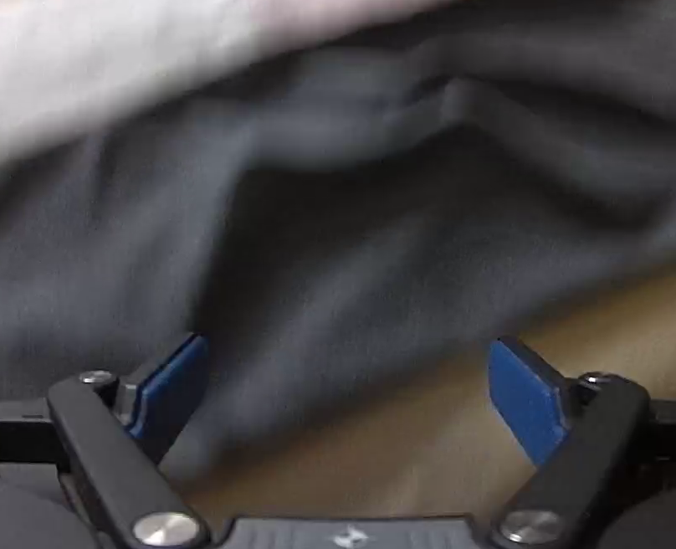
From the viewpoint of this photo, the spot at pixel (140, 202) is 202 millimeters away.
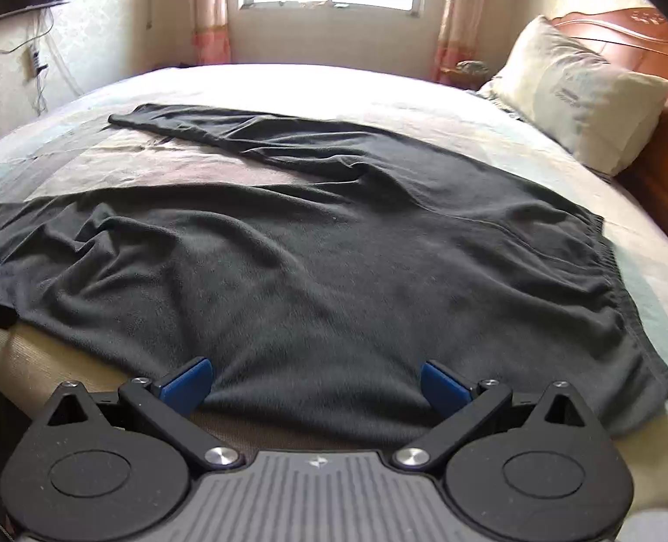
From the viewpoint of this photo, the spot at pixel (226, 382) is 137 millimeters away.
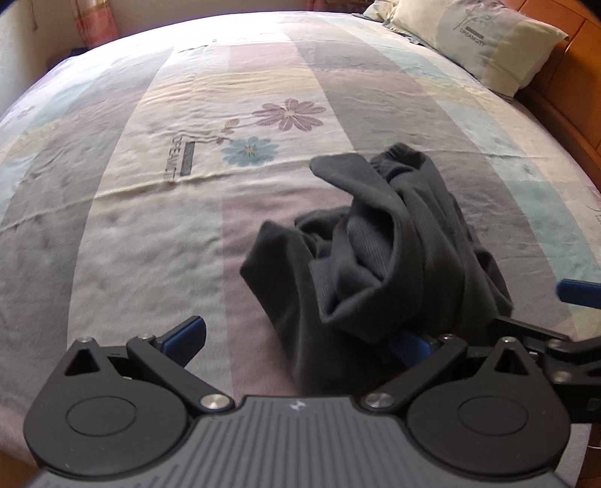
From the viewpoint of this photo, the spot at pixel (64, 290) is 217 millimeters away.
